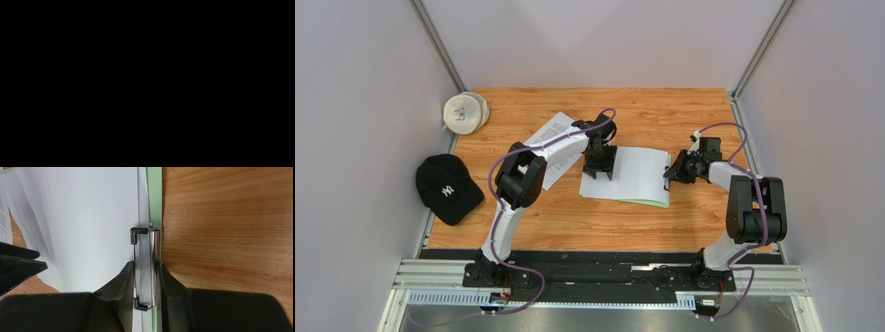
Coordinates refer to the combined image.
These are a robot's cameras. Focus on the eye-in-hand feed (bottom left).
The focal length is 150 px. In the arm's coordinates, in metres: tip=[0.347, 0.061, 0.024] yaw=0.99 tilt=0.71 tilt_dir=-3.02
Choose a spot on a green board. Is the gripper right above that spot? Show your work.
Green board: at (155, 201)
Going straight down, the gripper lands at: (147, 263)
Offset right in the image: about 0.008 m
Offset up in the image: about 0.061 m
Image right, in the arm's axes = (cos(yaw), sin(yaw)) = (cos(0.99), sin(0.99)) = (0.549, 0.836)
Image up, in the arm's axes = (-sin(yaw), cos(yaw)) = (-0.836, 0.549)
Move = offset right * image right + offset up * image up = 0.008 * (0.549, 0.836) + 0.061 * (-0.836, 0.549) = (-0.047, 0.040) m
New position = tip + move = (0.347, 0.061) + (-0.047, 0.040) = (0.300, 0.101) m
Length of the move = sqrt((-0.047)^2 + 0.040^2) = 0.062 m
Lined up (within 0.02 m)? 0.062 >= 0.02, so no
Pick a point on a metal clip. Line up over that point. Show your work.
Metal clip: at (153, 249)
Going straight down, the gripper lands at: (147, 263)
Offset right in the image: about 0.010 m
Offset up in the image: about 0.018 m
Image right, in the arm's axes = (cos(yaw), sin(yaw)) = (cos(0.99), sin(0.99)) = (0.549, 0.836)
Image up, in the arm's axes = (-sin(yaw), cos(yaw)) = (-0.836, 0.549)
Move = offset right * image right + offset up * image up = 0.010 * (0.549, 0.836) + 0.018 * (-0.836, 0.549) = (-0.010, 0.018) m
New position = tip + move = (0.347, 0.061) + (-0.010, 0.018) = (0.337, 0.079) m
Length of the move = sqrt((-0.010)^2 + 0.018^2) = 0.021 m
Lined up already (within 0.02 m)? 0.021 >= 0.02, so no
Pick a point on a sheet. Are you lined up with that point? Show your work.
Sheet: at (85, 218)
Going straight down, the gripper lands at: (147, 263)
Offset right in the image: about -0.088 m
Offset up in the image: about 0.039 m
Image right, in the arm's axes = (cos(yaw), sin(yaw)) = (cos(0.99), sin(0.99)) = (0.549, 0.836)
Image up, in the arm's axes = (-sin(yaw), cos(yaw)) = (-0.836, 0.549)
Move = offset right * image right + offset up * image up = -0.088 * (0.549, 0.836) + 0.039 * (-0.836, 0.549) = (-0.081, -0.052) m
New position = tip + move = (0.347, 0.061) + (-0.081, -0.052) = (0.266, 0.009) m
Length of the move = sqrt((-0.081)^2 + (-0.052)^2) = 0.096 m
Lined up (within 0.02 m)? 0.096 >= 0.02, so no
